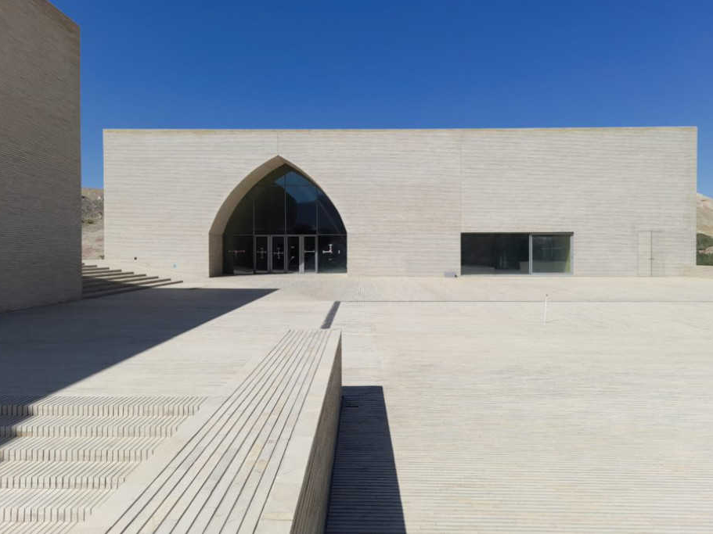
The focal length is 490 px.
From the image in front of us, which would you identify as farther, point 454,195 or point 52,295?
point 454,195

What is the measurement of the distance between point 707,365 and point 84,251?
34.8 meters

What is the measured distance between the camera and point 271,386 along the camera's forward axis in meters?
3.93

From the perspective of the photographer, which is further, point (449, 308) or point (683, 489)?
point (449, 308)

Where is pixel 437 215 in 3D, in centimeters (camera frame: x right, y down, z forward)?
(412, -262, 2497)

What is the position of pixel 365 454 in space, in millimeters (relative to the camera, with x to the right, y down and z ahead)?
(82, 1632, 4289)

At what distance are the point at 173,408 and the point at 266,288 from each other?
1451cm

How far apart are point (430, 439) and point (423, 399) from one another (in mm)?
972

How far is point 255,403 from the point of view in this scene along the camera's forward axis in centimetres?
352

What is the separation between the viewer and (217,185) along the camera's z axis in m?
24.7

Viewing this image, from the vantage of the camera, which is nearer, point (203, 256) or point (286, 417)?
point (286, 417)

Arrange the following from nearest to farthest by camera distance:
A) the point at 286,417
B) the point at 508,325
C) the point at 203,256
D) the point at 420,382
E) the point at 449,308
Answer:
the point at 286,417 → the point at 420,382 → the point at 508,325 → the point at 449,308 → the point at 203,256

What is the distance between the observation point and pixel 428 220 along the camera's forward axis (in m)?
25.0

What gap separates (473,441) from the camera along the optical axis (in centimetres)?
447

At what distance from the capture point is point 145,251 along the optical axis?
24636mm

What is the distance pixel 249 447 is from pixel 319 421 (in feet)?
1.82

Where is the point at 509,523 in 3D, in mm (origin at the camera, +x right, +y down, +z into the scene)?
(1024, 1721, 3307)

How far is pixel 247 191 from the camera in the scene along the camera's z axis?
89.1 feet

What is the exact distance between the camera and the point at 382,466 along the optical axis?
13.4 ft

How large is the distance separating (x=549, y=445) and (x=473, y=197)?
70.8 feet

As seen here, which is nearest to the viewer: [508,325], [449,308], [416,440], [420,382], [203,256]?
[416,440]

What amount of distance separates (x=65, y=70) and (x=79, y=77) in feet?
2.17

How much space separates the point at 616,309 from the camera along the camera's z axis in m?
12.5
